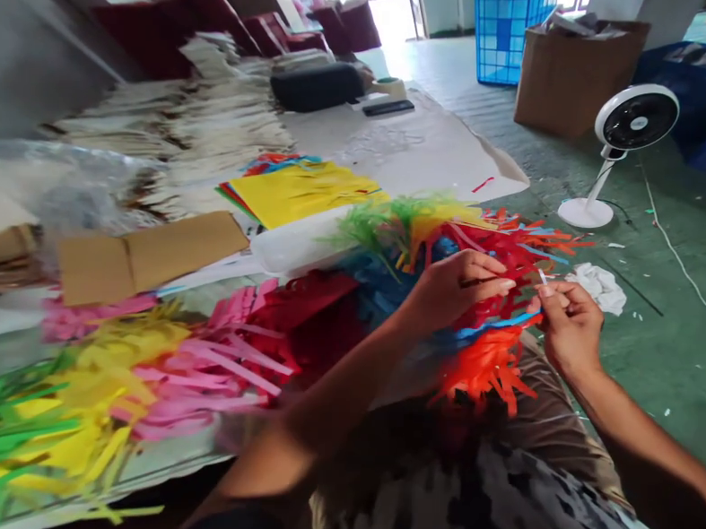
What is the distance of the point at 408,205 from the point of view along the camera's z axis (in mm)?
419

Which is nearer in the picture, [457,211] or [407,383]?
[407,383]

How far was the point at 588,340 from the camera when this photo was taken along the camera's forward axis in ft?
0.78

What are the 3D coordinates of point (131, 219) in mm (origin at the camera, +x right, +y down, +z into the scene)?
(-389, -115, 727)

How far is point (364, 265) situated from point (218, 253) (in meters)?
0.24

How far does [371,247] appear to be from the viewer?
436 millimetres

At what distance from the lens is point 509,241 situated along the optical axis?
0.36 meters

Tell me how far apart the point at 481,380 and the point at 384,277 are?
222 millimetres

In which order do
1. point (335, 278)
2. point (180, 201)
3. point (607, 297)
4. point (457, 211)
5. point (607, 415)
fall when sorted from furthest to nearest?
point (180, 201) > point (335, 278) > point (457, 211) > point (607, 297) > point (607, 415)

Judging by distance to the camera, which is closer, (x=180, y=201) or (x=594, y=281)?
(x=594, y=281)

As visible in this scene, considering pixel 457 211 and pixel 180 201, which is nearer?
pixel 457 211

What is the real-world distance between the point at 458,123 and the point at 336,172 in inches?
16.73

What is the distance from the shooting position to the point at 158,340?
49.1cm

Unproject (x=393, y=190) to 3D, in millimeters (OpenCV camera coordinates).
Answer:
(85, -210, 618)

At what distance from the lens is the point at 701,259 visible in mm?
877

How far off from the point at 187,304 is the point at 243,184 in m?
0.28

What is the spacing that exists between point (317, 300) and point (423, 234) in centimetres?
19.5

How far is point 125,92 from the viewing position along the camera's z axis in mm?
1207

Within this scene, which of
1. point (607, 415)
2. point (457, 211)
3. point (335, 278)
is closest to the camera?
point (607, 415)

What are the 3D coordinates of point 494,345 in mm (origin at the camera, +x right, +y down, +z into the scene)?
(148, 119, 278)

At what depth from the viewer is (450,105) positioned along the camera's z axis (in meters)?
2.39

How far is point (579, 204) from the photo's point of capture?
1.27 metres

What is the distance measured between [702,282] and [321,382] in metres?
1.67
